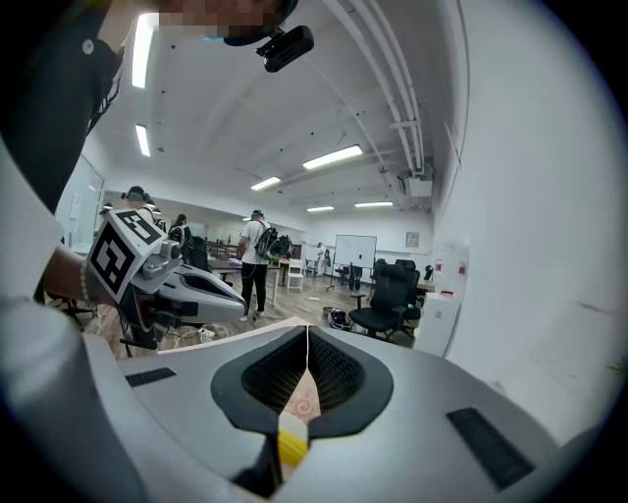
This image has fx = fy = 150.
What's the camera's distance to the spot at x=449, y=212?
171 cm.
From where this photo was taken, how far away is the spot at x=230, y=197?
437 cm.
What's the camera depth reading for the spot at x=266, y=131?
265 cm.
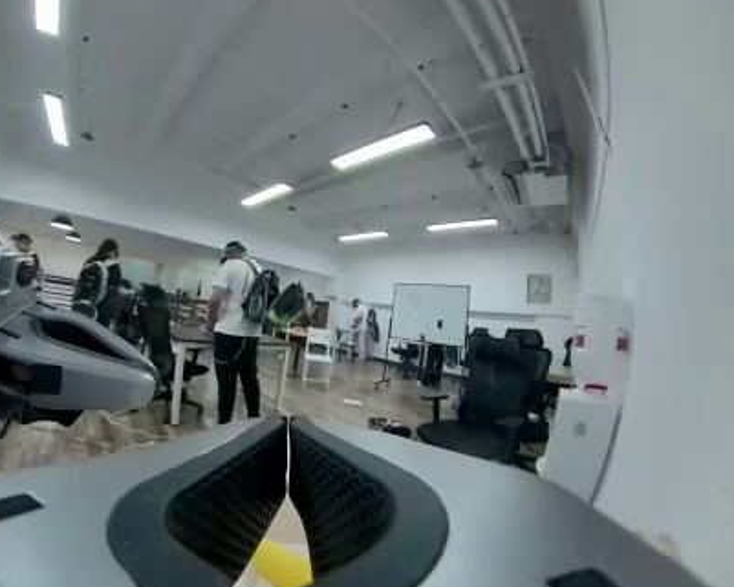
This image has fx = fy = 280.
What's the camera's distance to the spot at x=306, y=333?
425 cm.
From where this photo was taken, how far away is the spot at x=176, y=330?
208 cm.
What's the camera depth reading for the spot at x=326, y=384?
388 cm.
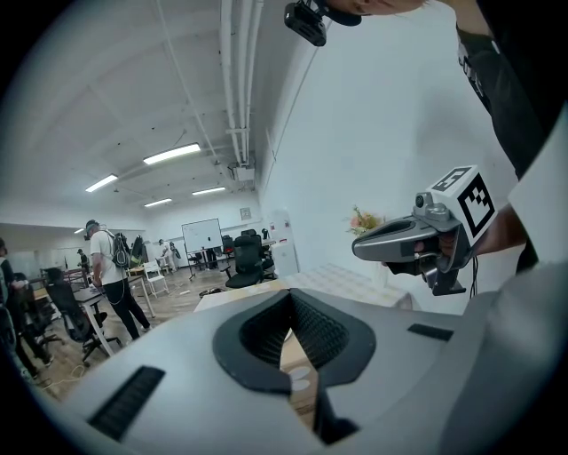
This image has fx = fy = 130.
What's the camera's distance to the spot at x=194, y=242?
371 cm.
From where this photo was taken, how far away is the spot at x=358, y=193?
60 cm.
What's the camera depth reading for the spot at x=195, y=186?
434 cm.
